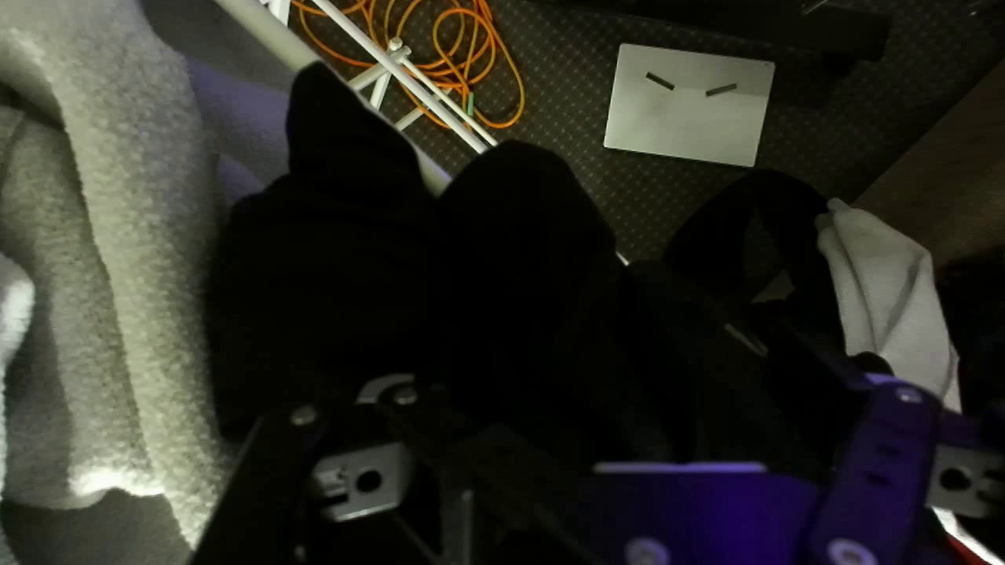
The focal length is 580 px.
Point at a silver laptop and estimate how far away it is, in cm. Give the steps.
Pixel: (686, 106)
Endpoints: (610, 94), (764, 115)
Apparent size = sqrt((764 - 610)^2 + (115 - 94)^2) = 155 px
Real size: about 30.0 cm
Distance = focal length * real size / apparent size = 580 * 30.0 / 155 = 112.3 cm
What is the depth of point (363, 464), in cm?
11.1
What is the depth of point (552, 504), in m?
0.08
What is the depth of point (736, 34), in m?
1.04
